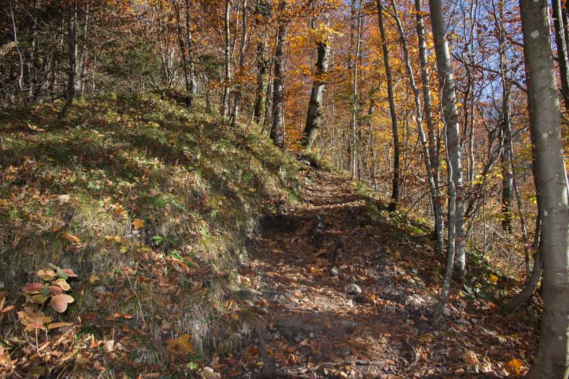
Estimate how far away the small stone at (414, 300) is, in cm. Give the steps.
Endpoints: (405, 298), (425, 303)
Real size ≈ 30.4 cm
Size in the image = √((425 - 405)² + (303 - 298)²) = 21 px
Focal length ≈ 300 px
Distance = focal length · real size / size in the image = 300 · 30.4 / 21 = 434.3 cm
